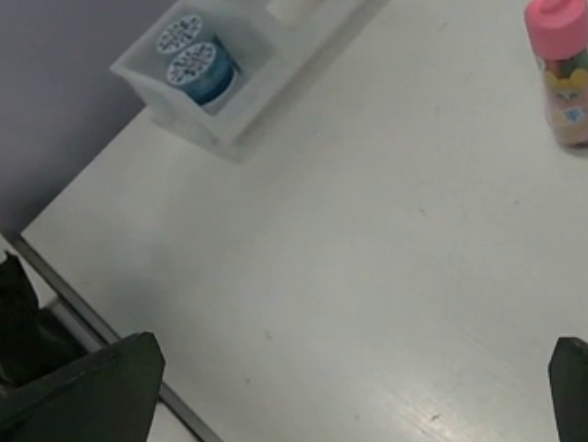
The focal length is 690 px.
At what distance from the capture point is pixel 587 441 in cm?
11.5

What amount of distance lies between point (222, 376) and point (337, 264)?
129mm

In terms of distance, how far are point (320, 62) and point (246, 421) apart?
1.286 ft

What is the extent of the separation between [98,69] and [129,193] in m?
0.181

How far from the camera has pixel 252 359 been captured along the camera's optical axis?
55.1 cm

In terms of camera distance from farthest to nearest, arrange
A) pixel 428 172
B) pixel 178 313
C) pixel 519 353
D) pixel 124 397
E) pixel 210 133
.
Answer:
pixel 210 133
pixel 178 313
pixel 428 172
pixel 519 353
pixel 124 397

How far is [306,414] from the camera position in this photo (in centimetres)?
49.6

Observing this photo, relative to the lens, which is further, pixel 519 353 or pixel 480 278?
pixel 480 278

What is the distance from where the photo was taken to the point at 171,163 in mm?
763

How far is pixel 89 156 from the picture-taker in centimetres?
88.5

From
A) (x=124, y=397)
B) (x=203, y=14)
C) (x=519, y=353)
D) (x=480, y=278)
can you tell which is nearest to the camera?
(x=124, y=397)

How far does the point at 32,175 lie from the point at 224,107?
0.966 feet

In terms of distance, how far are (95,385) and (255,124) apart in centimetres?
61.7

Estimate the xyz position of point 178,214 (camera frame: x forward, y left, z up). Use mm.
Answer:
(707, 113, 6)

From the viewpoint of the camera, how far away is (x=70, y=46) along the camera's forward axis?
0.829 m

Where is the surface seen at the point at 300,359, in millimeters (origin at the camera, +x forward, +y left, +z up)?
(528, -6, -107)

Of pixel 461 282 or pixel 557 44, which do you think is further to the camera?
pixel 461 282

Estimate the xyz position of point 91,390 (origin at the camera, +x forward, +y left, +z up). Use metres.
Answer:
(0.120, 0.034, -0.029)

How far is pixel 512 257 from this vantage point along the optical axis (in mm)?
490

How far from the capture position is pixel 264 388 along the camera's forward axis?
0.528 meters

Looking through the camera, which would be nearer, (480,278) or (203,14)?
(480,278)

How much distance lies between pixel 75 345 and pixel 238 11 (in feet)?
1.195

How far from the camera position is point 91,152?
0.883 meters
